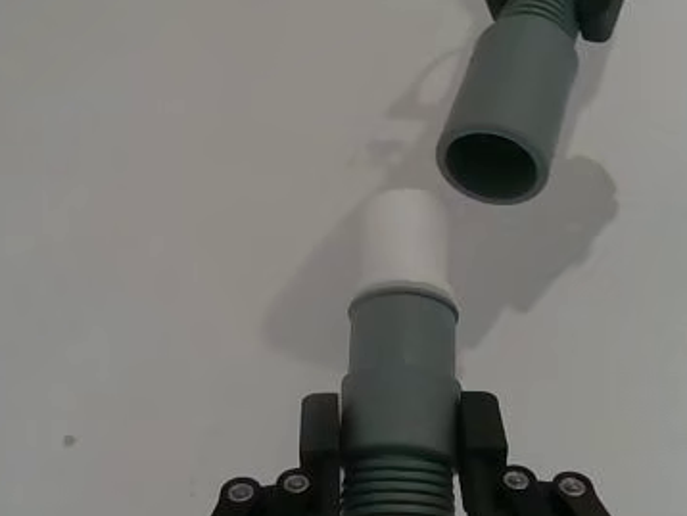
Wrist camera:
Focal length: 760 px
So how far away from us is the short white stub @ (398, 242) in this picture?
18.0 centimeters.
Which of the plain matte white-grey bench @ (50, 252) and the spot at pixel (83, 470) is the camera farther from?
The plain matte white-grey bench @ (50, 252).
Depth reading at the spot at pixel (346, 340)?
29.9 centimeters.
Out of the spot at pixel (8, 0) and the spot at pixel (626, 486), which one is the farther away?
The spot at pixel (8, 0).
